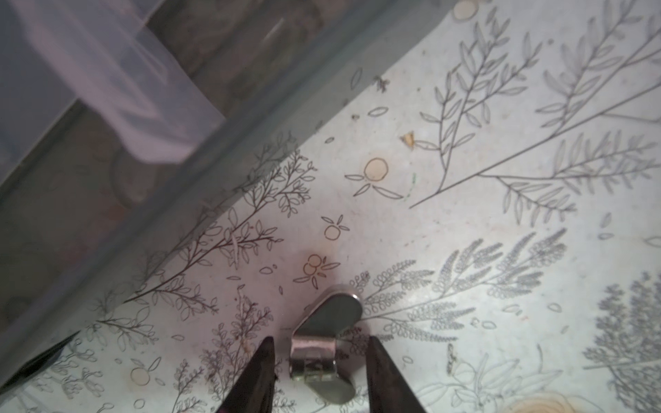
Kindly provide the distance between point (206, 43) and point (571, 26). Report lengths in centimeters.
12.0
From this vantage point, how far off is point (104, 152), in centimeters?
8.6
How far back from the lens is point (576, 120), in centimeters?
8.2
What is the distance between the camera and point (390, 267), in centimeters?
9.1
